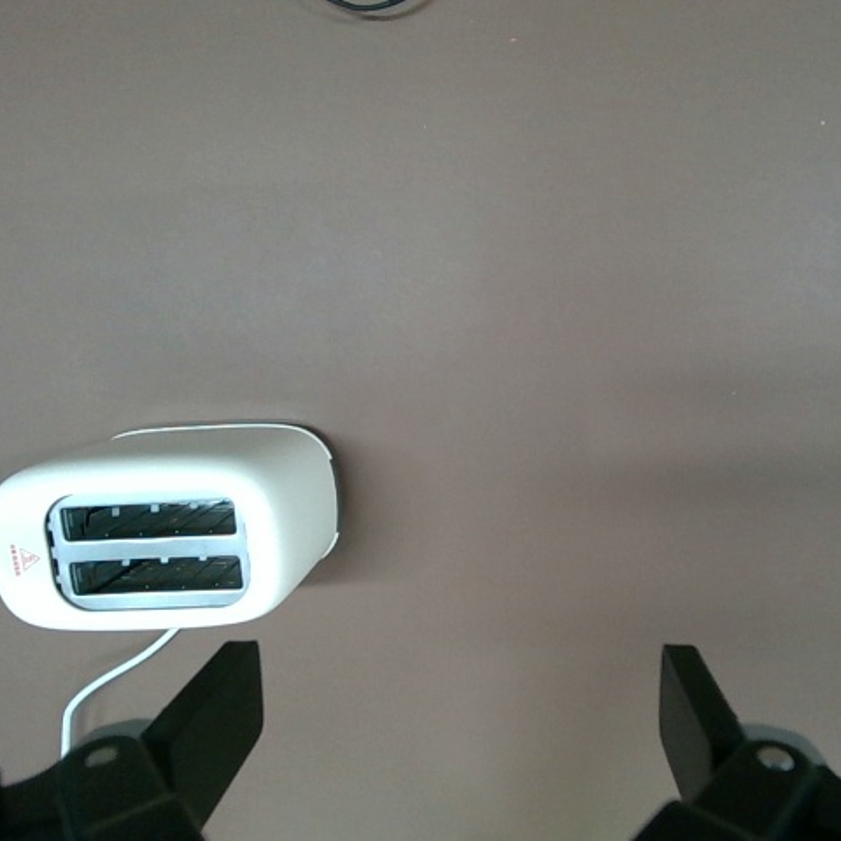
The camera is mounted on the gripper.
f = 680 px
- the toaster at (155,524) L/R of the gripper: left
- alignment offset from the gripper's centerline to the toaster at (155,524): 25.8 centimeters to the left, 4.3 centimeters down
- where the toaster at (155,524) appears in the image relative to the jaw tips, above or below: above
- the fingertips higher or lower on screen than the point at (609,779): higher
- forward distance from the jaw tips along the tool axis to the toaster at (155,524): 35.3 centimeters
